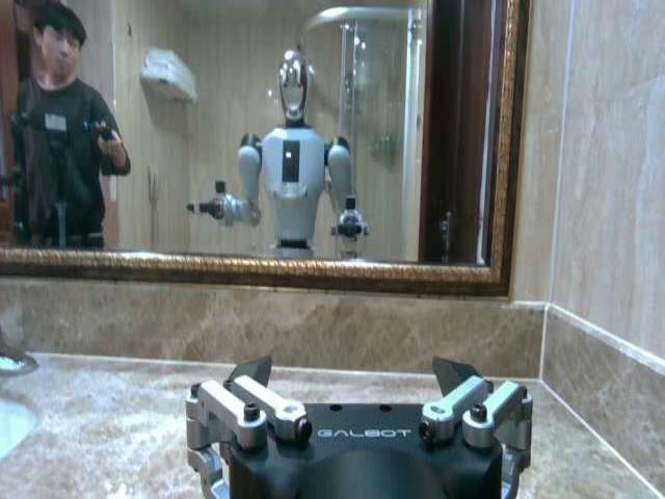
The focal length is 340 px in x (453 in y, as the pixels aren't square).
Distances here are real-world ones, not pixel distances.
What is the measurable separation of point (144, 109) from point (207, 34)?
0.928 m

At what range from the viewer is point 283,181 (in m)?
1.476

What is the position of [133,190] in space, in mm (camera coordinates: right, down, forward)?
(-1440, -354, 2392)

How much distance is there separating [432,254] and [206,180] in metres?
2.254

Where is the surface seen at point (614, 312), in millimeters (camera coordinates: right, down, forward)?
(440, 65, 529)

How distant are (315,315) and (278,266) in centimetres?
10.9

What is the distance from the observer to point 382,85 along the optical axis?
2.525m

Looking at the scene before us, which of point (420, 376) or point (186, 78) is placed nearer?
point (420, 376)

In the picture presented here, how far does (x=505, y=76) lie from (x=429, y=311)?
37.2cm

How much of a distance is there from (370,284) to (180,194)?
268.6cm

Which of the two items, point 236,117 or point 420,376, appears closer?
point 420,376

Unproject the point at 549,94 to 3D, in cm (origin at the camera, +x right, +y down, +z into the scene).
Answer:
(41.3, -23.6, 64.9)

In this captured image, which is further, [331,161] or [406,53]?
[406,53]

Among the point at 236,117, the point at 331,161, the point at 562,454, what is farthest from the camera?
the point at 236,117

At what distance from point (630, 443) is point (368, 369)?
42.5cm

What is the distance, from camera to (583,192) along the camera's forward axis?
1.934ft

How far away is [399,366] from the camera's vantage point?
0.714 meters

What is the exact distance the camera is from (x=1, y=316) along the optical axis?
73.7 centimetres

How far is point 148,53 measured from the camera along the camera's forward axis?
239.7 cm

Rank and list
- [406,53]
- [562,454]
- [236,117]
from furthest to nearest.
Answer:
[236,117]
[406,53]
[562,454]

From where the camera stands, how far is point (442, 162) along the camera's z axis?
5.799 ft

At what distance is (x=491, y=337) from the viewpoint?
2.307ft

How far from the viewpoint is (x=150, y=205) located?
259.1 centimetres
